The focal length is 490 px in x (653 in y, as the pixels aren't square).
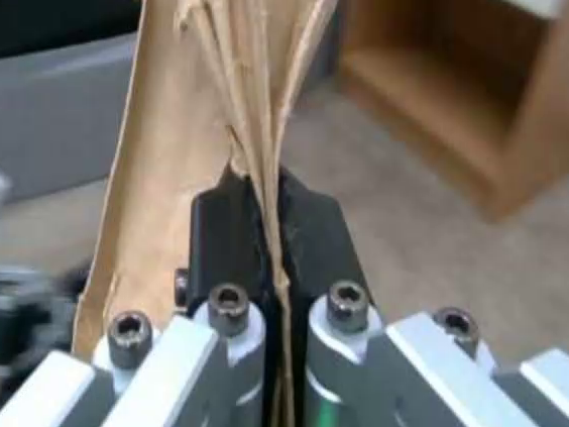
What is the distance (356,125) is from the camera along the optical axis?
103.5 centimetres

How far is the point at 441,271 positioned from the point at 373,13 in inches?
17.69

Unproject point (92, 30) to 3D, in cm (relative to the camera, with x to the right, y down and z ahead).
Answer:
(-30.2, -21.6, 73.1)

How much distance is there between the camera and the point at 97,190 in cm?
82.5

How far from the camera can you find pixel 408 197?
91.5 cm

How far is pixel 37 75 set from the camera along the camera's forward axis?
2.264 feet

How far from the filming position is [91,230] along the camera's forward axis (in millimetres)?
766

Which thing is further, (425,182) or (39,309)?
(425,182)

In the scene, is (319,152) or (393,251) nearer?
(393,251)

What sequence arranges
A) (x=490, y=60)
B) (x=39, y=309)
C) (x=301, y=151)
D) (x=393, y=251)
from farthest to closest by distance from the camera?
(x=490, y=60) > (x=301, y=151) > (x=393, y=251) > (x=39, y=309)

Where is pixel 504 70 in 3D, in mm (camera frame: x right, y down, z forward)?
(456, -228, 1096)

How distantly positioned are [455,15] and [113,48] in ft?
2.671

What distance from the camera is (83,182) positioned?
81.4cm

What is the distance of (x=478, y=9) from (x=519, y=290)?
0.551m

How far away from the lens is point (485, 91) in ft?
3.398

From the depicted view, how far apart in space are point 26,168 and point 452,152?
2.416ft

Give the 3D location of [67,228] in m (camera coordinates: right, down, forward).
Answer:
(-0.353, 0.019, 0.759)

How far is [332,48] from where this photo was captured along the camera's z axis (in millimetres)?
1097

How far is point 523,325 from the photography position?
77.1cm

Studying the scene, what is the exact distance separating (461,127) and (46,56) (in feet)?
2.383

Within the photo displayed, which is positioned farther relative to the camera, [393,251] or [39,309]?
[393,251]

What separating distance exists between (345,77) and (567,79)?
41.7 centimetres

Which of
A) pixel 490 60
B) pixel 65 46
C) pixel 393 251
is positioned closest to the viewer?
pixel 65 46
